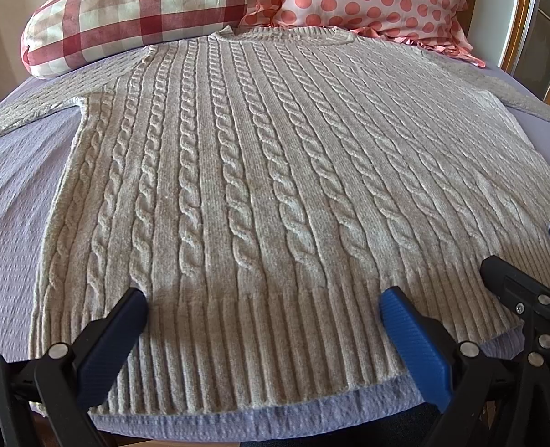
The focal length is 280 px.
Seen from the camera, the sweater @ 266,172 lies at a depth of 16 cm.
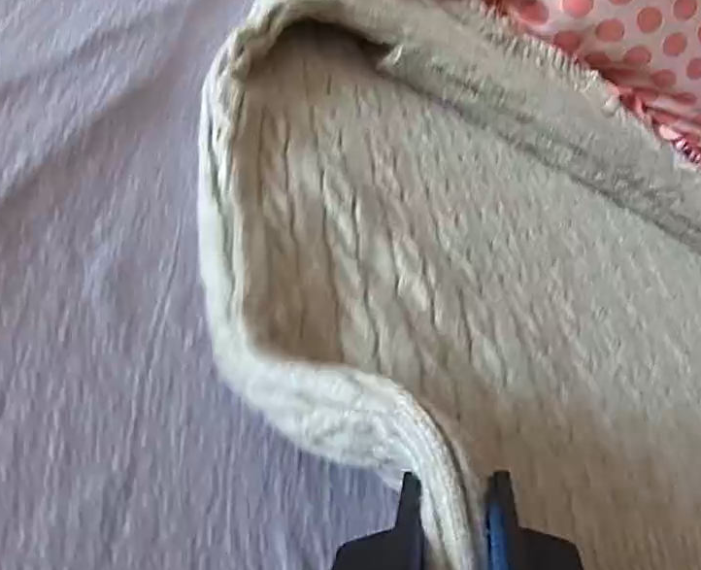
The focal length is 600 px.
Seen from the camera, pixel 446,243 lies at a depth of 22 cm.
